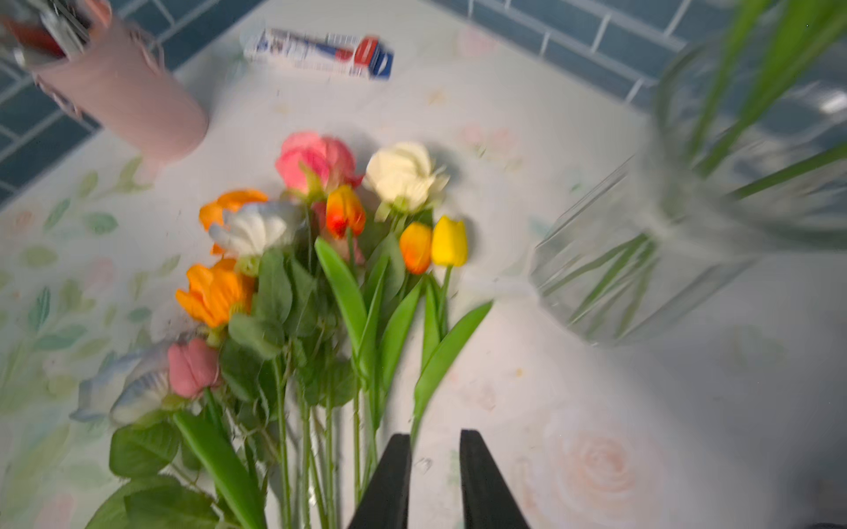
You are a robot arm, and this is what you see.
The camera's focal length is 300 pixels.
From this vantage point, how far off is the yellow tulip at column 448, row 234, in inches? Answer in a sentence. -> The distance from the camera to the yellow tulip at column 448, row 234 is 10.0 inches.
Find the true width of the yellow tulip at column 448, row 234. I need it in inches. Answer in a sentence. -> A grasp on the yellow tulip at column 448, row 234 requires a jaw opening of about 1.2 inches.
